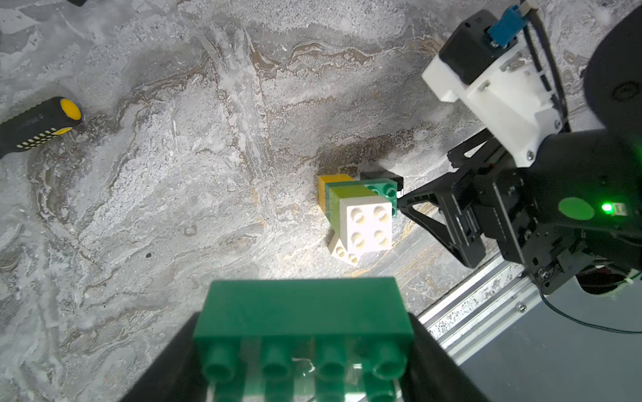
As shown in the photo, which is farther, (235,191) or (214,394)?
(235,191)

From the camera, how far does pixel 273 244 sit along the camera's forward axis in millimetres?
303

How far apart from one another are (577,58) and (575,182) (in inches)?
10.02

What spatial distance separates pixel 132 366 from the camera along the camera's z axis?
30.6 cm

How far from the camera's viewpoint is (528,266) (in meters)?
0.204

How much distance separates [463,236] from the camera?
0.218 m

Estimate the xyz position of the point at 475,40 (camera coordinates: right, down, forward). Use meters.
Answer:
(0.102, -0.100, 0.178)

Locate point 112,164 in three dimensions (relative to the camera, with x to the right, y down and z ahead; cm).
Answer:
(-20.6, -3.4, 25.2)

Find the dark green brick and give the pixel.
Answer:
[301,308]

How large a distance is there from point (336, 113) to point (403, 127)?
3.03 inches

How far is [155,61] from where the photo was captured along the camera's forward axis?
0.776ft

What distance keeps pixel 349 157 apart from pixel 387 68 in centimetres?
9.6

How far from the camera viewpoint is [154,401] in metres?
0.062

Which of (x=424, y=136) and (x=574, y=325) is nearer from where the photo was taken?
(x=424, y=136)

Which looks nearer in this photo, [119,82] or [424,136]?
[119,82]

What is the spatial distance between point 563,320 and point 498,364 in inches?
4.13

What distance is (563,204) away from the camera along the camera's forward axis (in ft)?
0.582

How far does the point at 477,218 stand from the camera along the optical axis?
215 millimetres
